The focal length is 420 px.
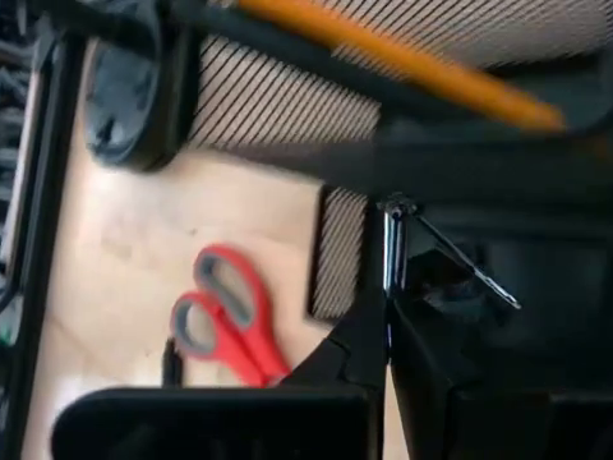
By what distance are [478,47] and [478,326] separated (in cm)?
10.7

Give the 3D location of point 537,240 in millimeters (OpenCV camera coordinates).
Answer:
(78, 4, 133)

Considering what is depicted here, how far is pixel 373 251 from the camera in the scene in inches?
7.01

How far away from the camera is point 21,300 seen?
18.02 inches

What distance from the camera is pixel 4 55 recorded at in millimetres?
1731

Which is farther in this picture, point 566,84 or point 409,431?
point 566,84

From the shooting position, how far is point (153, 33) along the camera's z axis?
28.8 centimetres

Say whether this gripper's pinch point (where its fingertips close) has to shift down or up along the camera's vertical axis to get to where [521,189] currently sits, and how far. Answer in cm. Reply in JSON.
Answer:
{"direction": "up", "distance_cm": 3.3}

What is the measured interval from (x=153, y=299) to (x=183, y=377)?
0.065 metres

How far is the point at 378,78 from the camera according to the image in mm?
110

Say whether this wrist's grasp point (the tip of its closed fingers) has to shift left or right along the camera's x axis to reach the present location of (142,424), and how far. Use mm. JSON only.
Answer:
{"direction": "left", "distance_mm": 34}

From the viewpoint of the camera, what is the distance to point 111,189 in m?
0.380

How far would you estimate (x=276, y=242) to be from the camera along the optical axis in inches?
9.03

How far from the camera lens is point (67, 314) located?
1.393ft

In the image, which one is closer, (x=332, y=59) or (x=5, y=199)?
(x=332, y=59)

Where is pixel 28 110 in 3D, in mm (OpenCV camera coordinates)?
(-330, -143, 522)

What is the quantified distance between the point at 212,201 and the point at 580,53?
0.698 feet

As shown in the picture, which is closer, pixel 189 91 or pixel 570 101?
pixel 570 101

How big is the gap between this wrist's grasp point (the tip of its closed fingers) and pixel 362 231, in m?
0.069

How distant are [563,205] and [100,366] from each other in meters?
0.371

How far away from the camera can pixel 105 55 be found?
32.9 cm

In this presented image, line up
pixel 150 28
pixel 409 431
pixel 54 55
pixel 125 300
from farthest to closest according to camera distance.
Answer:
pixel 54 55 > pixel 125 300 > pixel 150 28 > pixel 409 431

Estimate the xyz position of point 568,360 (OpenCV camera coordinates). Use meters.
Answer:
(0.083, 0.042, 0.123)

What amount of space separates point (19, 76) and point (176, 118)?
1885 mm

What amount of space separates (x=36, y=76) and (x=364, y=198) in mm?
485

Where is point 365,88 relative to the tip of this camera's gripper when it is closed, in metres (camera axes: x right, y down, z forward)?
(-0.004, -0.057, 0.003)

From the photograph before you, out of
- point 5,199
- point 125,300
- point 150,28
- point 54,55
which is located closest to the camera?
point 150,28
